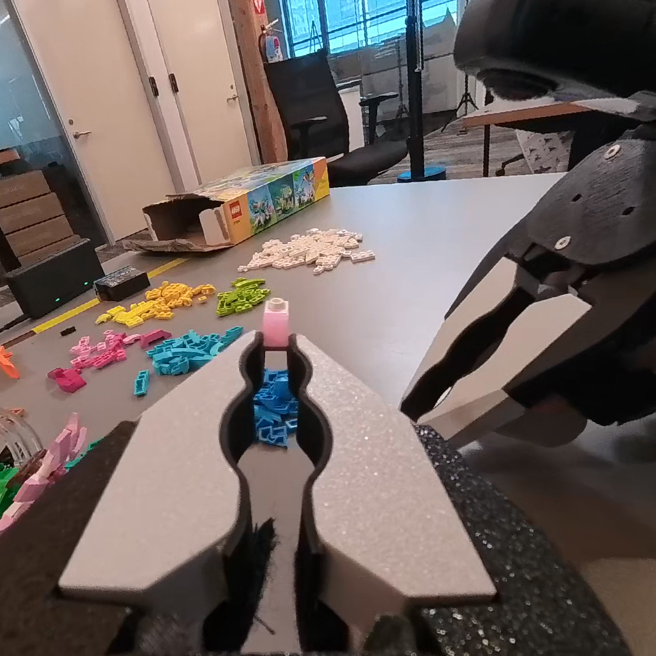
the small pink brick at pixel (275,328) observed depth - 5.6 in
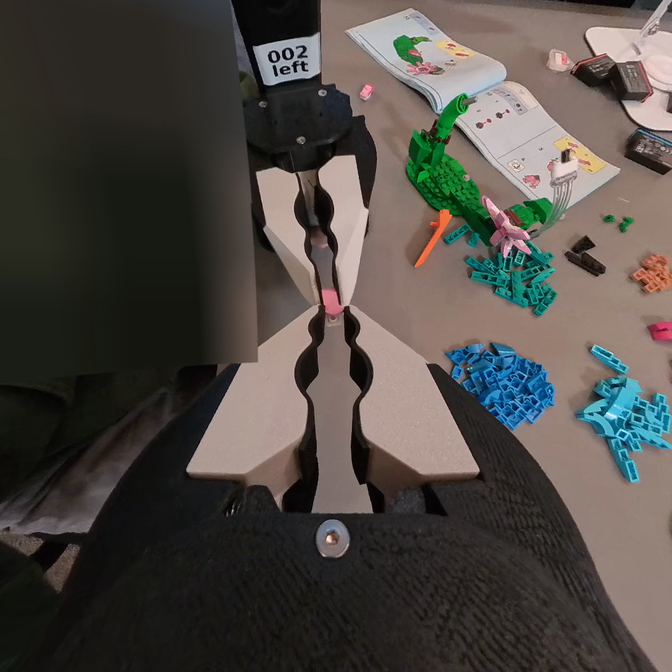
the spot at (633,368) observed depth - 10.6 in
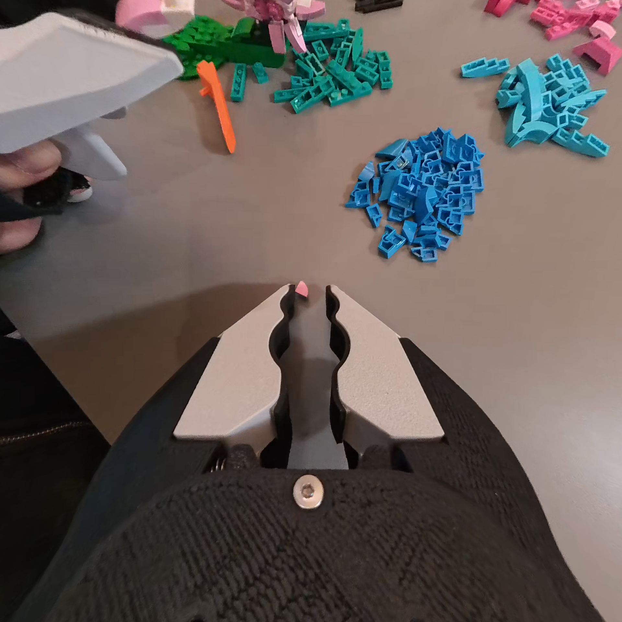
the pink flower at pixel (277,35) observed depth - 6.7 in
